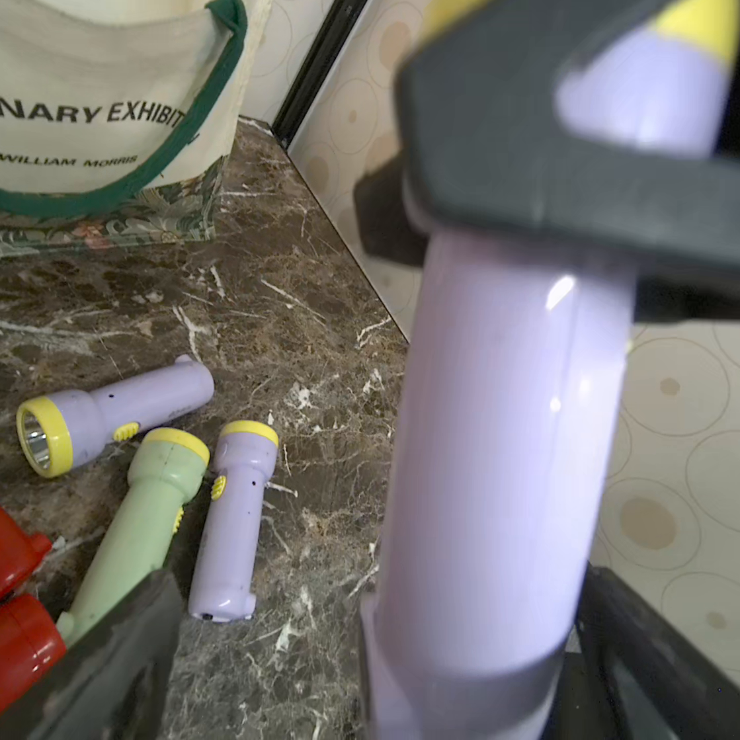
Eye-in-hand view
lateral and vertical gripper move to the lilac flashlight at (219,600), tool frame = 9.3 cm left, 16.3 cm down.
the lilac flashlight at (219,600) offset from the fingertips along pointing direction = 11.2 cm.
